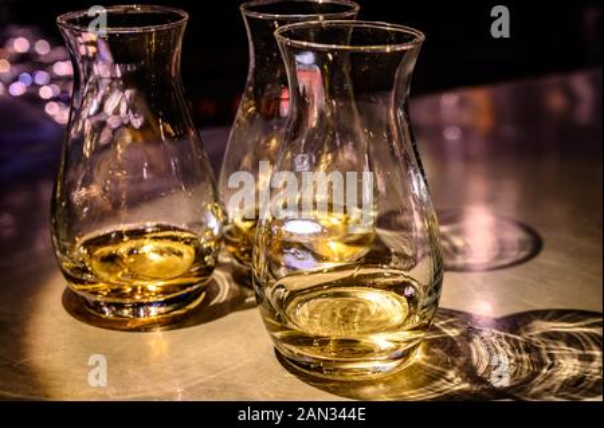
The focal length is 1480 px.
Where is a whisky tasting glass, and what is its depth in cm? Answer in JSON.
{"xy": [348, 205], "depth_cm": 52.7}
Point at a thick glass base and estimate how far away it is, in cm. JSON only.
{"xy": [346, 365], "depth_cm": 48.1}
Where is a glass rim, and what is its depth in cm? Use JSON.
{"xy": [350, 47], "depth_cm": 46.8}
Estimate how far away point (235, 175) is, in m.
0.562
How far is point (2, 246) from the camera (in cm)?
60.5
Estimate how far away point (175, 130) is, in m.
0.531
